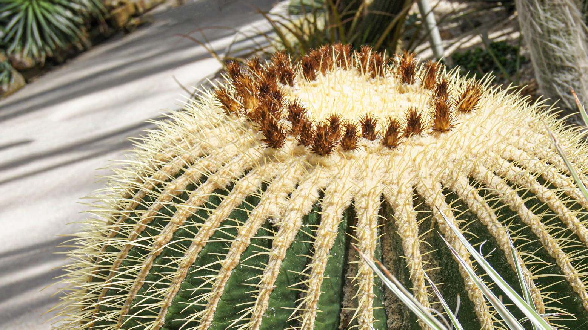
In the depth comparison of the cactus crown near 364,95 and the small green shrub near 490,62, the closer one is the cactus crown.
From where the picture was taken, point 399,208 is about 61 centimetres away.
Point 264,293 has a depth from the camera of 59 centimetres.
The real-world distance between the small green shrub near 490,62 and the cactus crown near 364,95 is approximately 116 centimetres.
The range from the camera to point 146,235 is 67 centimetres.
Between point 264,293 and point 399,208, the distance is 13 centimetres.
